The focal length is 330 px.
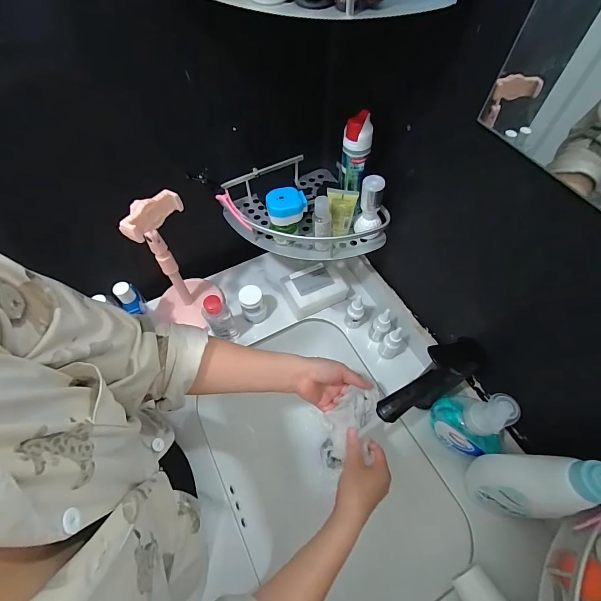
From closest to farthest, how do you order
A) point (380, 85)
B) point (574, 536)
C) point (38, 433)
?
point (38, 433) < point (574, 536) < point (380, 85)

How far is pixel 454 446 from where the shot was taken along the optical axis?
0.484 m

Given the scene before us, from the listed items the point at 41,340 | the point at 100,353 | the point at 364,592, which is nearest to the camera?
the point at 41,340

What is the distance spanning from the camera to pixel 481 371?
48.6cm

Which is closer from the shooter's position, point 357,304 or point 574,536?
point 574,536

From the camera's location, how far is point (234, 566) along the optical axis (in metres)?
0.420

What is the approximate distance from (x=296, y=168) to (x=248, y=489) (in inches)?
21.76

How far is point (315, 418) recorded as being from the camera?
662mm

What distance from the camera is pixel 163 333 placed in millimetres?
375

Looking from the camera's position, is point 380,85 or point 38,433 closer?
point 38,433

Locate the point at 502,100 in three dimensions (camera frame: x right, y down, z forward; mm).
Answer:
(362, -358, 591)

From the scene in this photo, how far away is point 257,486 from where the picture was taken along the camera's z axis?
54.4 centimetres

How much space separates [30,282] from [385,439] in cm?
55.2

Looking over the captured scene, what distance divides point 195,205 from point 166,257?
3.58 inches

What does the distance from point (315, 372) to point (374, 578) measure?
394 millimetres

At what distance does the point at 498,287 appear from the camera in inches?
16.76

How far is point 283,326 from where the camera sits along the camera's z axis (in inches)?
24.56

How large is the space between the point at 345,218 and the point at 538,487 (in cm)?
39.8

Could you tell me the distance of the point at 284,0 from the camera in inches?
10.52

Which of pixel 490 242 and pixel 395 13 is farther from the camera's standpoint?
pixel 490 242

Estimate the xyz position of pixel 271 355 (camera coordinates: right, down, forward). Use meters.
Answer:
(-0.040, 0.075, 0.451)

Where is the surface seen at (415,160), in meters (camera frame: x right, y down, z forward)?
(0.146, -0.178, 0.418)

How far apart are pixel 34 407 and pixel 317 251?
39.8 cm
